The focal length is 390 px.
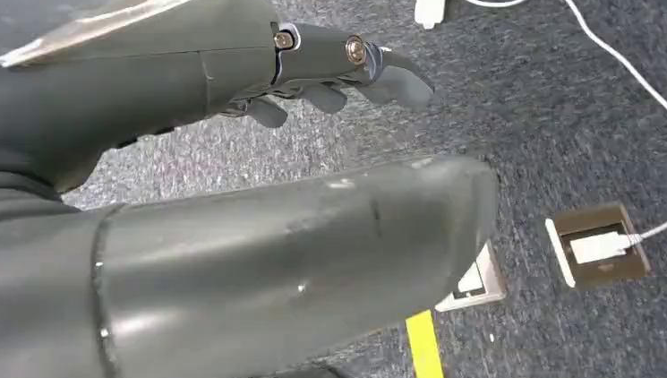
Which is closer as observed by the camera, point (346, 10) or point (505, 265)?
point (505, 265)

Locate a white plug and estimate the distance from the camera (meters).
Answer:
(597, 244), 0.621 meters

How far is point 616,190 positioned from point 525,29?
342 mm

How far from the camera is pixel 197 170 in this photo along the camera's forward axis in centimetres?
84.6

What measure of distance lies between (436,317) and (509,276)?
0.14m

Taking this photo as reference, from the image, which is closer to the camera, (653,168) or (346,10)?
(653,168)

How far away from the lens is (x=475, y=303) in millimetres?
643

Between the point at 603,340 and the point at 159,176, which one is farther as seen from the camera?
the point at 159,176

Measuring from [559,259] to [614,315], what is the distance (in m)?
0.11

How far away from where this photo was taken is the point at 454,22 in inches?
30.77

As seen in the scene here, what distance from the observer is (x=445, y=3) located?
79.6 centimetres

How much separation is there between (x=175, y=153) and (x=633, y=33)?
0.94 meters

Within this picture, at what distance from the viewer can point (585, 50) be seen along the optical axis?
70.6cm

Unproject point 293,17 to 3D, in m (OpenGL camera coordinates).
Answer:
(-0.093, 0.394, -0.882)

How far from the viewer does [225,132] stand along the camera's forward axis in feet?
2.80

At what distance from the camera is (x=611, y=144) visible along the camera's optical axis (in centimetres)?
65.7

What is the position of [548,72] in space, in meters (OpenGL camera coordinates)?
(0.396, 0.215, -0.712)

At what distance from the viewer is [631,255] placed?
607 mm
